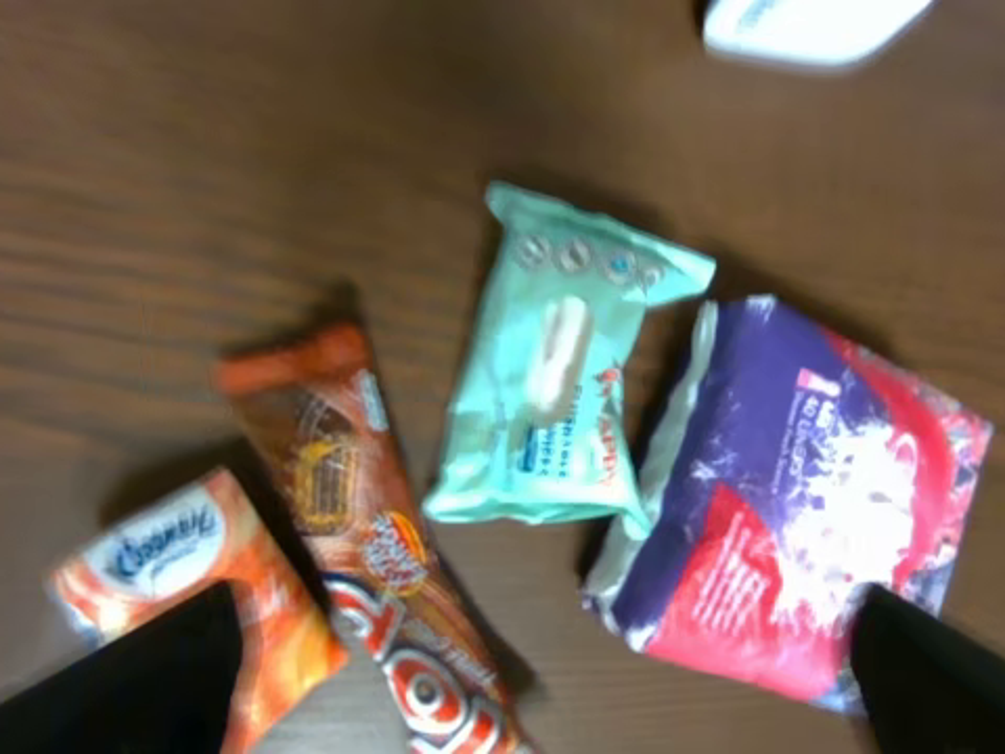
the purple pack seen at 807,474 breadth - 124 millimeters
